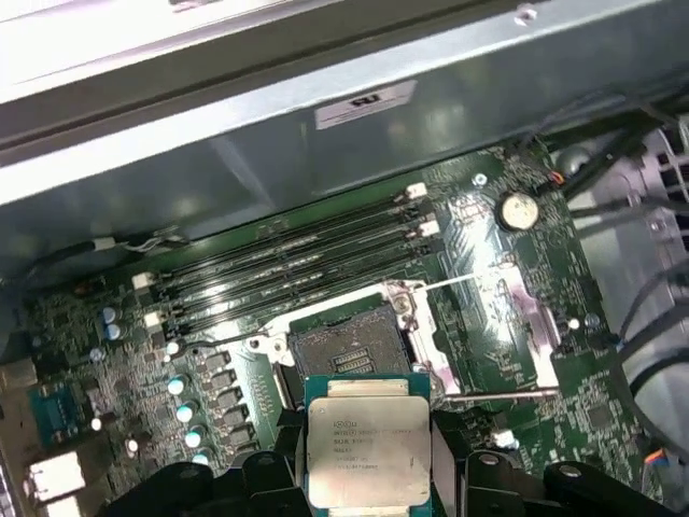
Of point (123, 116) and point (234, 147), which is a longer way from the camera?
Options: point (123, 116) | point (234, 147)

point (234, 147)

What's the range from the camera to point (561, 487)?
Options: 0.023 m | 0.100 m | 0.048 m

0.100 m

What's the length of the vector from point (36, 178) to point (234, 147)?
Options: 0.019 m | 0.032 m | 0.084 m | 0.052 m

0.052 m

What distance separates point (53, 63) from the camera?
Options: 0.250 m | 0.360 m

0.250 m

